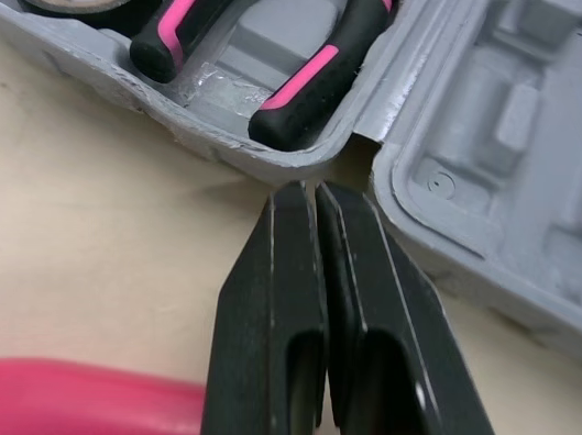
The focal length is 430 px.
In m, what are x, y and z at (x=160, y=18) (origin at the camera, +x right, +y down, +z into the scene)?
(-0.036, -0.055, 0.116)

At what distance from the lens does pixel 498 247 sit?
107mm

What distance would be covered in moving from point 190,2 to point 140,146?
1.72 inches

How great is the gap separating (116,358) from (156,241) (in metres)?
0.031

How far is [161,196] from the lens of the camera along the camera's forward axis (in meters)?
0.119

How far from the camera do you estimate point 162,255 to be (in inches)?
4.55

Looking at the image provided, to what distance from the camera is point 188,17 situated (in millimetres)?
120

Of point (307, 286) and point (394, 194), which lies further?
point (394, 194)

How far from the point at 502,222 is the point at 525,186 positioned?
0.015 meters

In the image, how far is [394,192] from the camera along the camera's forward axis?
10.1 cm

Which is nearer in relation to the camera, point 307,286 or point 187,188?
point 307,286

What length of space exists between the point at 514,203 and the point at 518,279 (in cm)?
2.7

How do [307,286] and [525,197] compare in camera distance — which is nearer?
[307,286]

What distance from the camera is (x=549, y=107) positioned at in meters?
0.128

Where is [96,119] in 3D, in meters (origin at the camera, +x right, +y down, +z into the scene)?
(-0.058, -0.029, 0.126)

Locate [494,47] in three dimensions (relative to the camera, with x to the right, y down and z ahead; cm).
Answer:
(6.4, -5.4, 13.3)

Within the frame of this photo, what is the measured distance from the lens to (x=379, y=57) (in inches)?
4.77

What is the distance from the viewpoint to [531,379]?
102mm

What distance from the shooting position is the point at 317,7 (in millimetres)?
134

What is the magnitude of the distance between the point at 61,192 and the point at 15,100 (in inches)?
1.39

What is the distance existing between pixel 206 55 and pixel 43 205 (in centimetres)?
6.3
